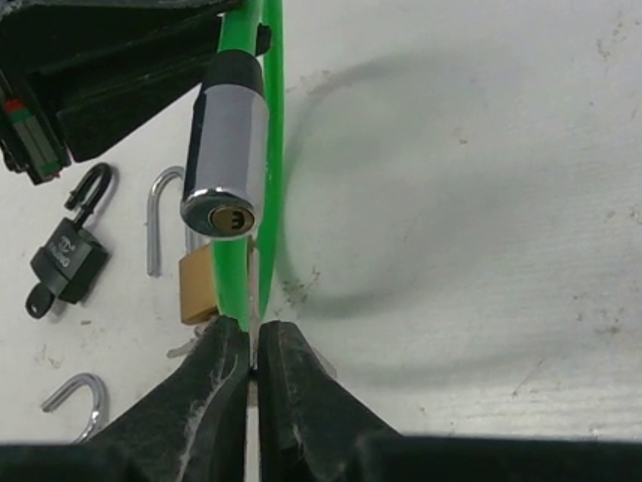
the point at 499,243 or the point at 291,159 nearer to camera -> the point at 499,243
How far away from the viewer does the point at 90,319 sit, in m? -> 0.479 m
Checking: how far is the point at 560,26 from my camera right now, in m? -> 0.350 m
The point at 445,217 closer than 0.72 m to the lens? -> yes
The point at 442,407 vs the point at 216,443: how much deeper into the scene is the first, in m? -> 0.233 m
